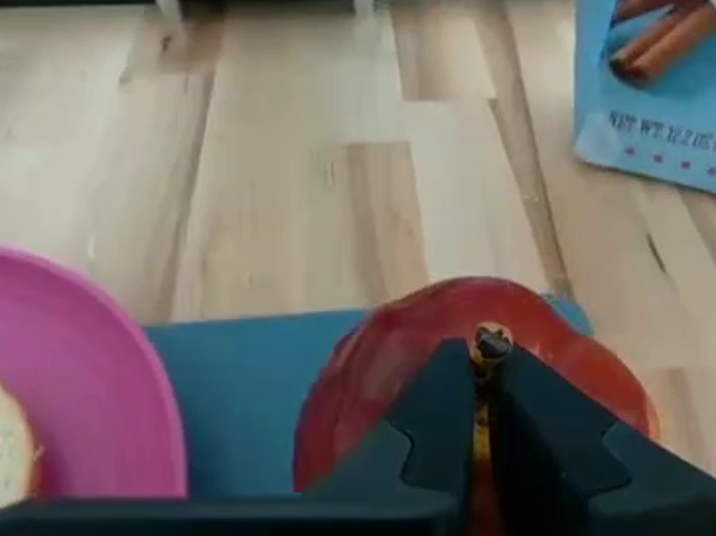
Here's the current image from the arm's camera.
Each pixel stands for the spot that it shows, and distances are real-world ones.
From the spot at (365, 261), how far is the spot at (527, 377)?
6.4 inches
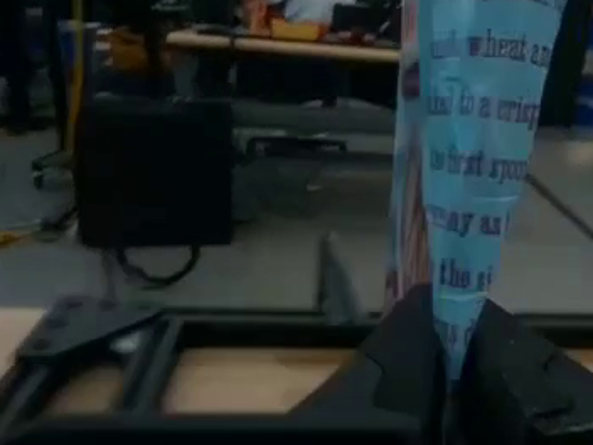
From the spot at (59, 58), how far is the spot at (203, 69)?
36.6 inches
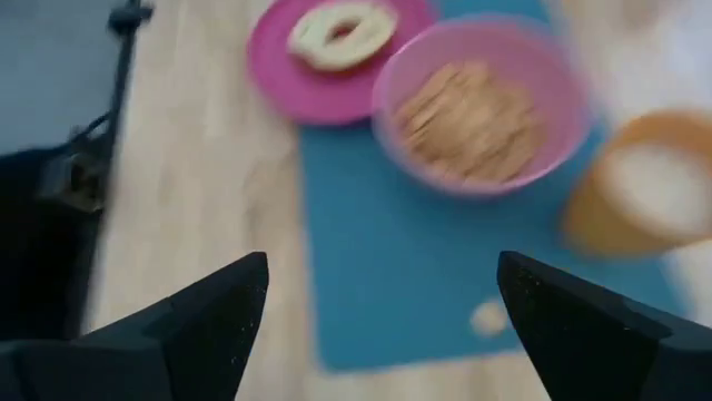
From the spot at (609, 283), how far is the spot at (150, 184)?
16.5 inches
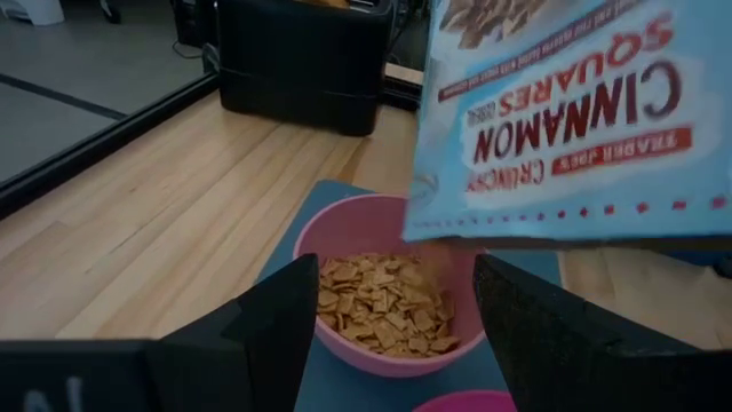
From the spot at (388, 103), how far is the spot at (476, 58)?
15.7 inches
